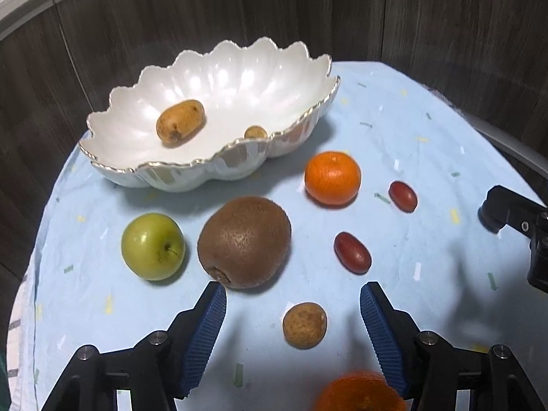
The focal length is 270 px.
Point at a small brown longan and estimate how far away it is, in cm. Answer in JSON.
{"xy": [305, 325], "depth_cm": 13.6}
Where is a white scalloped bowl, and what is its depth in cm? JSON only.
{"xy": [132, 135], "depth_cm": 27.1}
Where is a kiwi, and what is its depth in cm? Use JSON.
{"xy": [244, 242], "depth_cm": 14.7}
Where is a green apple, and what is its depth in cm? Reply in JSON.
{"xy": [152, 246], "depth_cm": 15.6}
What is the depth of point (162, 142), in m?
0.276
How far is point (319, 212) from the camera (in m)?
0.211
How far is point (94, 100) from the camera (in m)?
0.380
